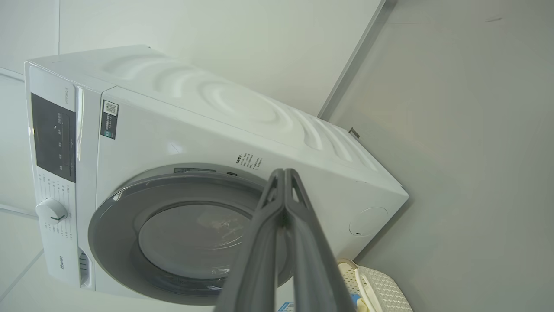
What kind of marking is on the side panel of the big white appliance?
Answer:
Curved, wavy ridges
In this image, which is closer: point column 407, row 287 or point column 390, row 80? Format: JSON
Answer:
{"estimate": "point column 407, row 287"}
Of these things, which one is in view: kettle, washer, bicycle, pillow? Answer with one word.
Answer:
Washer
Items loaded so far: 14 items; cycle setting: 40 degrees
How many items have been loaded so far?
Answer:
14 items
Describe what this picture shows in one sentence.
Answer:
A gripper is in front of a white front-loading washing machine that appears tilted sideways, with a light-coloured basket near its base.
